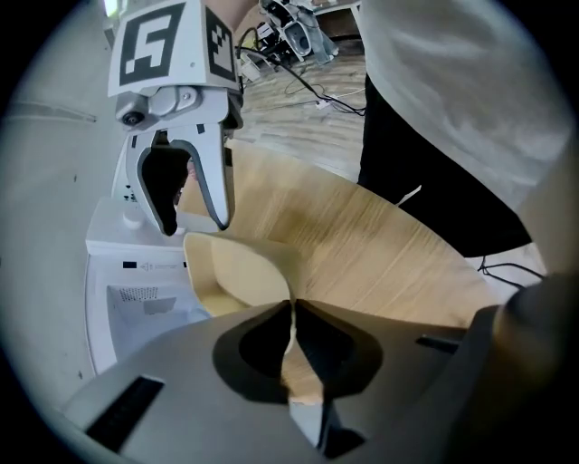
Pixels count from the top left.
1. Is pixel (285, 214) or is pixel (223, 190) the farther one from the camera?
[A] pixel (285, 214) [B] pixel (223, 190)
A
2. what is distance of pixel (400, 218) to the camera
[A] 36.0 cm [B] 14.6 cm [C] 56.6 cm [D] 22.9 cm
B
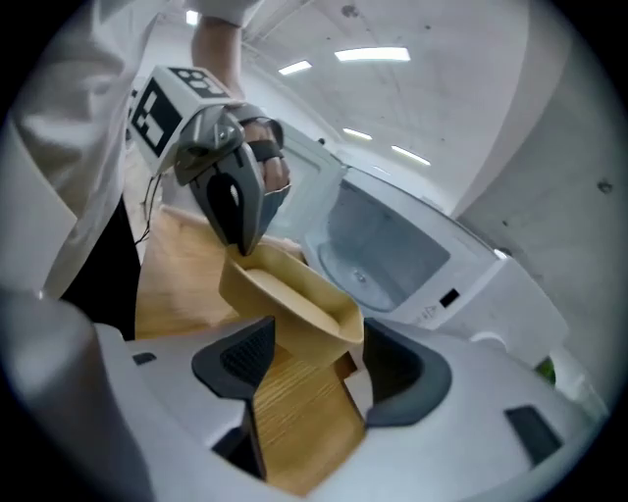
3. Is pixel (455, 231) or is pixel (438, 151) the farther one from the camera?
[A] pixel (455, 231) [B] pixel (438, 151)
B
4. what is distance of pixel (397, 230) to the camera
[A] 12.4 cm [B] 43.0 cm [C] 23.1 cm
B
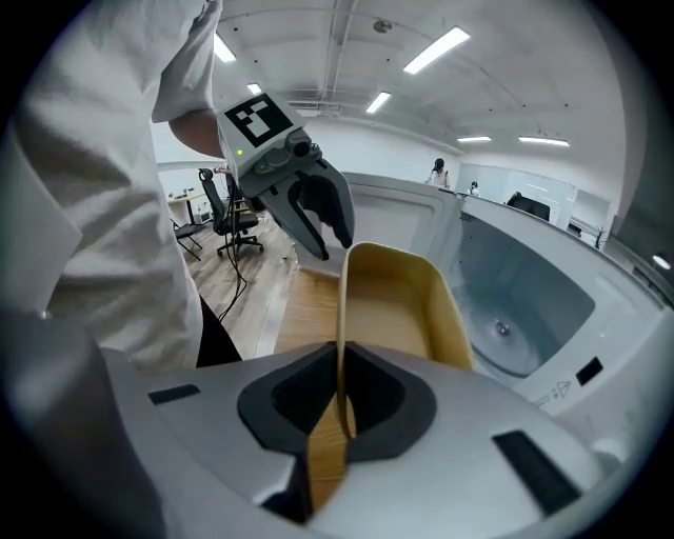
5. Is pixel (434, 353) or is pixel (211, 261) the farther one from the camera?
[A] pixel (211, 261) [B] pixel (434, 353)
A
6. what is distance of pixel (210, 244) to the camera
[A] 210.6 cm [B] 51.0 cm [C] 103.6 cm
A
